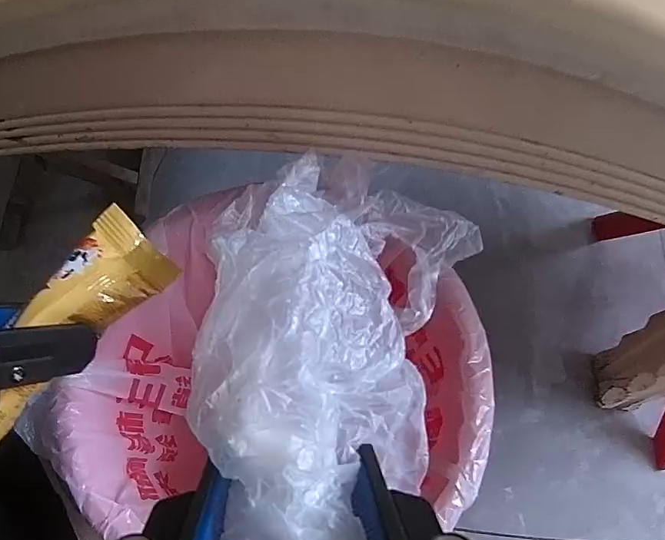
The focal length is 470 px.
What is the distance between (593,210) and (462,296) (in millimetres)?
504

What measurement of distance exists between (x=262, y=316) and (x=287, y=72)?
108mm

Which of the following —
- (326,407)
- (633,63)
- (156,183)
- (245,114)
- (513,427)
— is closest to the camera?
(326,407)

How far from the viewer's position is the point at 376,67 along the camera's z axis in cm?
16.4

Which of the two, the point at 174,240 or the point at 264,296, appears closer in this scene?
the point at 264,296

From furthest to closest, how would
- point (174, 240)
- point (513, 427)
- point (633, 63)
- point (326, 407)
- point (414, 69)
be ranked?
point (513, 427) → point (174, 240) → point (414, 69) → point (633, 63) → point (326, 407)

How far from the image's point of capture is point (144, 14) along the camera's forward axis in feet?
0.447

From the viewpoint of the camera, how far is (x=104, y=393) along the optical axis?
0.882ft

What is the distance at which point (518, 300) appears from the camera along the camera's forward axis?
0.569 meters

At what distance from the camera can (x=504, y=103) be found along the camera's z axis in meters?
0.167

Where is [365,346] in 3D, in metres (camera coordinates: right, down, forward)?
(0.008, 0.019, 0.117)

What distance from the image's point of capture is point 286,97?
19.0cm

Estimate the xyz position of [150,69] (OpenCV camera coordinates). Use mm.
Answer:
(-73, -87, 175)

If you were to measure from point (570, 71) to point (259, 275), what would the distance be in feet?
0.395

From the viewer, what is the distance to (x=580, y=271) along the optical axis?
59.1 cm

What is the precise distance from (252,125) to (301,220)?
9.2 cm

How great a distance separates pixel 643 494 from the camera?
448 mm

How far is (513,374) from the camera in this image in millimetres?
524

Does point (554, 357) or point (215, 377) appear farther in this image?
point (554, 357)

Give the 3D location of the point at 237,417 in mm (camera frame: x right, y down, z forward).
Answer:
(-20, 31, 96)

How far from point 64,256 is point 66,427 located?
1.482 feet

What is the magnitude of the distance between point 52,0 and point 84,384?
0.716 feet
